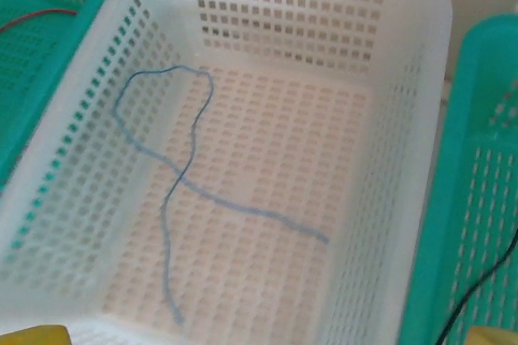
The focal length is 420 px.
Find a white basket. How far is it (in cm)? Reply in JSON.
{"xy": [321, 52], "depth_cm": 39.5}
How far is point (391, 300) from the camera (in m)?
0.24
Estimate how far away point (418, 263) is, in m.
0.24
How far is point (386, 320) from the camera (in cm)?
23.5
